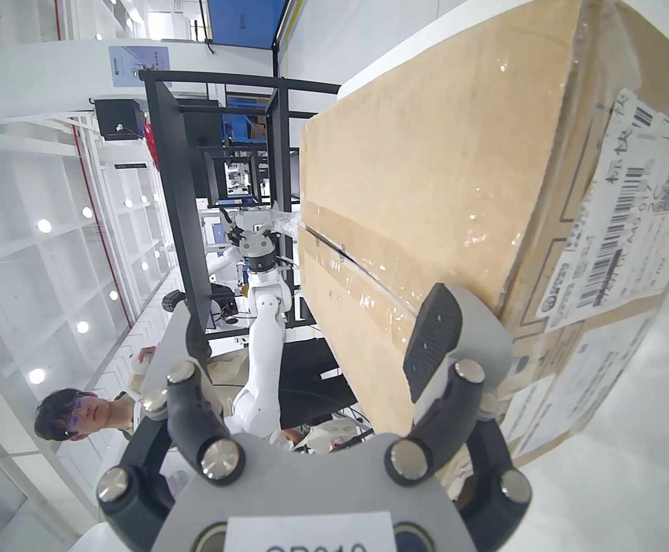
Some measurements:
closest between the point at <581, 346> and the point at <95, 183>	the point at <581, 346>
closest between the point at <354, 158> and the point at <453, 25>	the point at <354, 158>
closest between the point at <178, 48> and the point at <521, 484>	the point at <521, 484>
